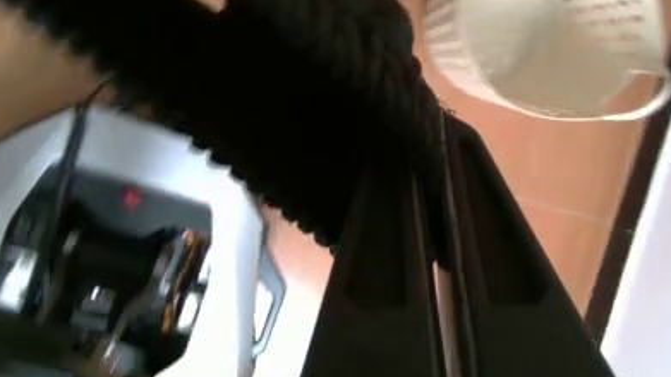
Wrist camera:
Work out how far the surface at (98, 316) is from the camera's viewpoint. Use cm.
97.6cm

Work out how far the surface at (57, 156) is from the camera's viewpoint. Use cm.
93.1cm

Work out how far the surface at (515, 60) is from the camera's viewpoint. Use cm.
125.9cm

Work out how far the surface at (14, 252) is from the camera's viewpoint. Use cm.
97.5cm

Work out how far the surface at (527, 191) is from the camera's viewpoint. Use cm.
134.4cm

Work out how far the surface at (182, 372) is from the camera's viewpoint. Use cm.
104.8cm

